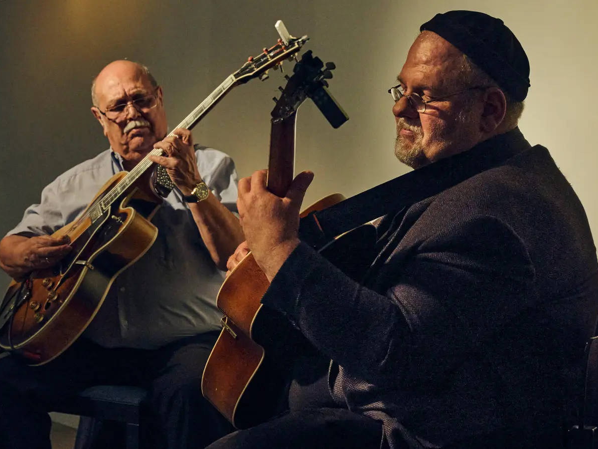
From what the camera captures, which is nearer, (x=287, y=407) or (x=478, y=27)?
(x=478, y=27)

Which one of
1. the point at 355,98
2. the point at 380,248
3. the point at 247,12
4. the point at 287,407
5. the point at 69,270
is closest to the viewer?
the point at 380,248

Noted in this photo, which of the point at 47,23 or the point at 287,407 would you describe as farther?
the point at 47,23

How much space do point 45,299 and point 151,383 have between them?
0.43 m

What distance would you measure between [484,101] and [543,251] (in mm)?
374

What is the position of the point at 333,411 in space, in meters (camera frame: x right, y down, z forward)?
(0.06, 0.35, 1.32)

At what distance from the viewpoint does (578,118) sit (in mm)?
2111

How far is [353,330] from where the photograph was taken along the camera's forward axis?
1.17m

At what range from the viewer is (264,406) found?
1.65 metres

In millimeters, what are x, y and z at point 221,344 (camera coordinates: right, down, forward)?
(-185, 287, 1695)

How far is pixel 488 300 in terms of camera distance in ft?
3.82

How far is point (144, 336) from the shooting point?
2253mm

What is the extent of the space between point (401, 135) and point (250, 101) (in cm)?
186

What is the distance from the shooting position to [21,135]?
3479 mm

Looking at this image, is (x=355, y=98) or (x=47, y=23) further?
(x=47, y=23)

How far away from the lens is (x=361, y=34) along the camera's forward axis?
2.76 meters

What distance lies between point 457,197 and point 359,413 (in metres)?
0.43

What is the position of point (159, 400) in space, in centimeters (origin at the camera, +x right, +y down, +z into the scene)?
(-40, 51, 203)

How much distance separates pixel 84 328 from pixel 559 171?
1.45 m

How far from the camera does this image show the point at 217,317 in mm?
2352

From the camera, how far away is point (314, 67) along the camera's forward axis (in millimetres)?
1507

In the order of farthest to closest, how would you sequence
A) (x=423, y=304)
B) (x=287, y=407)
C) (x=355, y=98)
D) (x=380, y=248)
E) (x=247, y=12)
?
(x=247, y=12) → (x=355, y=98) → (x=287, y=407) → (x=380, y=248) → (x=423, y=304)

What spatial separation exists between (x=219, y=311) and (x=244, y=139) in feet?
3.84
